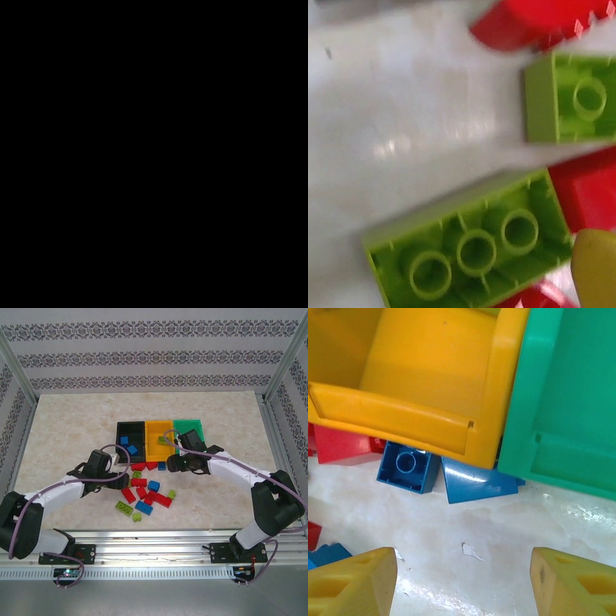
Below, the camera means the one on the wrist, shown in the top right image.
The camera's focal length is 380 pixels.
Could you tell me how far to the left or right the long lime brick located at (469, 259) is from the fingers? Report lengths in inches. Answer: 0.6 right
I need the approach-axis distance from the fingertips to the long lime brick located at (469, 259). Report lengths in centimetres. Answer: 2.0
